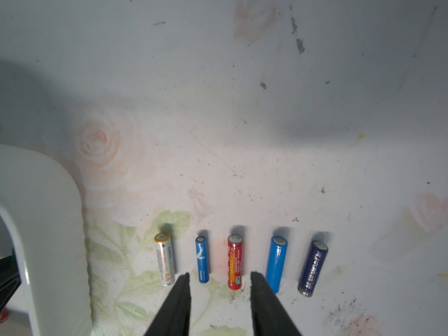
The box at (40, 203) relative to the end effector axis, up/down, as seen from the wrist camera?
Up 0.011 metres

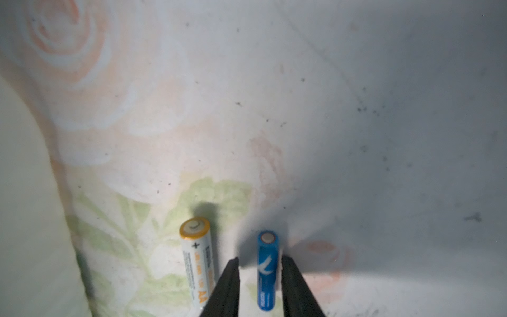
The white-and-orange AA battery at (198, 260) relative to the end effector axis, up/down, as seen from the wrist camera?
Up 0.008 metres

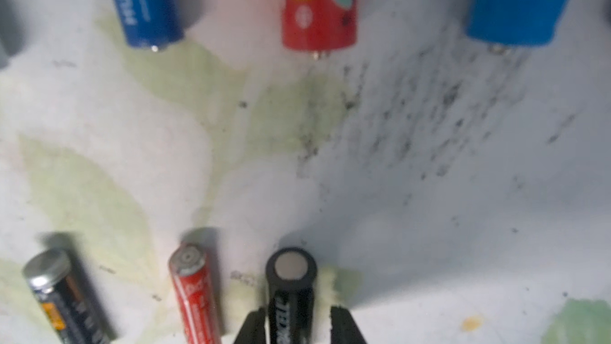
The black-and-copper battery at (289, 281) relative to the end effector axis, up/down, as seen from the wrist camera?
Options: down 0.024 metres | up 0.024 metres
up 0.024 metres

